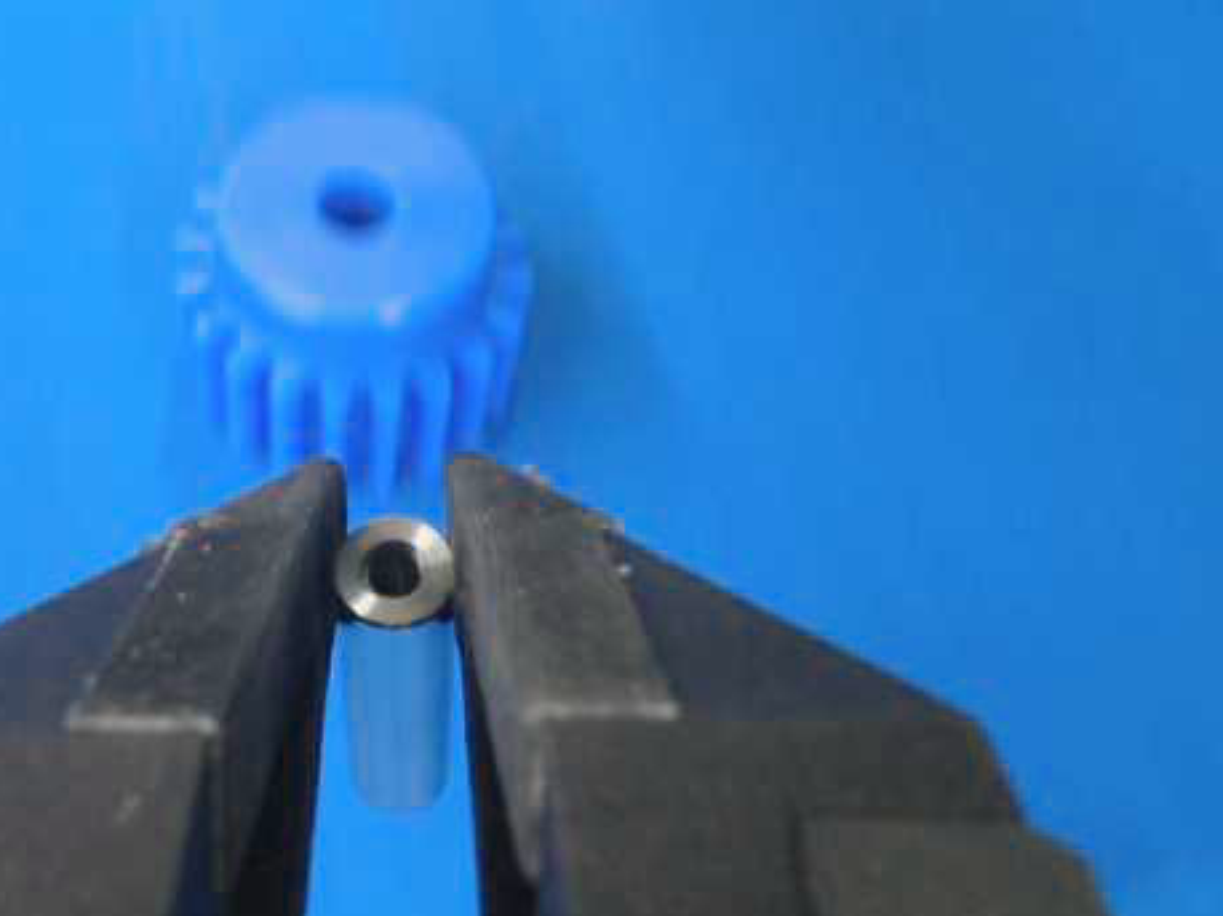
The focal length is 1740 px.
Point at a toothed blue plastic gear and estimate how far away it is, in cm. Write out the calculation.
Location: (353, 273)
Edge pixels: (300, 105), (416, 480)
Size in the image = sqrt((416 - 300)**2 + (480 - 105)**2) = 393 px
True size ~ 7.1 cm
Depth = focal length * true size / size in the image = 1740 * 7.1 / 393 = 31.4 cm
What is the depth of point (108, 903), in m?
0.073
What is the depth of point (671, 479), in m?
0.326
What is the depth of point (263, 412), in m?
0.311
